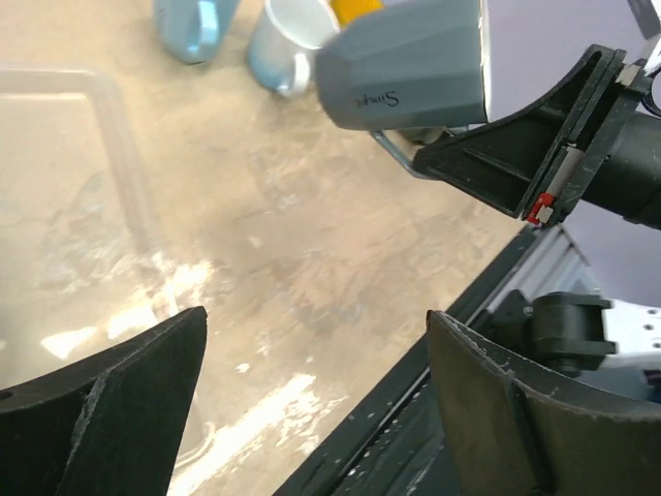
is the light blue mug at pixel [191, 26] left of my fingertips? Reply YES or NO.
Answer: YES
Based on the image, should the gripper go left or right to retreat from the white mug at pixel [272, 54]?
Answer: right
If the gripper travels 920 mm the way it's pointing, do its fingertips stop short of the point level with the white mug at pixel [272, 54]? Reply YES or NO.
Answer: NO
